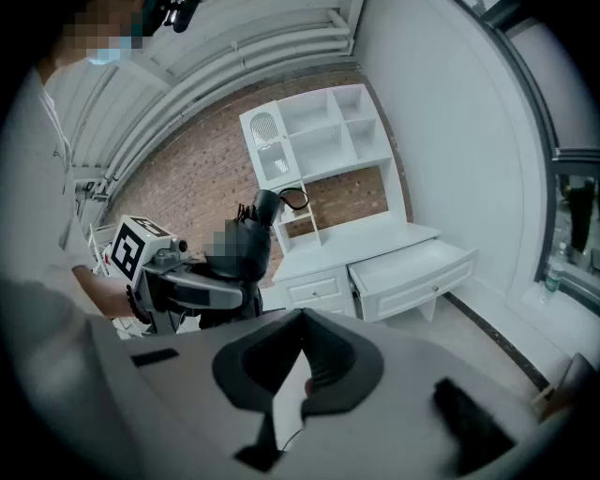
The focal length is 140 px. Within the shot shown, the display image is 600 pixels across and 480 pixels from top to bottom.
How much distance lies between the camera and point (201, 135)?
116.3 centimetres

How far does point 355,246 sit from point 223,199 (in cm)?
131.7

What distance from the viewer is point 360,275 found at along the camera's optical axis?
728 mm

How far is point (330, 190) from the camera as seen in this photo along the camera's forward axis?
4.115 ft

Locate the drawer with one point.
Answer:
(412, 273)

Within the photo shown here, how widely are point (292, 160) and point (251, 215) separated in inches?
34.79

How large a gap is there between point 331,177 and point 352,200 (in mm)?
290

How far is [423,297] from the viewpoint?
44.2 cm

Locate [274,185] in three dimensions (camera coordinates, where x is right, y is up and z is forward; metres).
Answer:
(-0.197, 0.380, 0.958)

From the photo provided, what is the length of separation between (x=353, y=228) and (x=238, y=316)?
4.000ft

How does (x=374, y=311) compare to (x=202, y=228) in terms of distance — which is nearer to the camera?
(x=374, y=311)

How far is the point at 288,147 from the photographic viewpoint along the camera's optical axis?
888 mm

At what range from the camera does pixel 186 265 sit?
162 mm

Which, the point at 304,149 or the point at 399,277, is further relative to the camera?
the point at 304,149

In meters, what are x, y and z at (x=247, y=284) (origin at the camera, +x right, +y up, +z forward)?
(-0.067, -0.057, 0.164)

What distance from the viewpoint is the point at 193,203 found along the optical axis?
135.0cm

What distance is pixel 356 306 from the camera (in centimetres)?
79.4
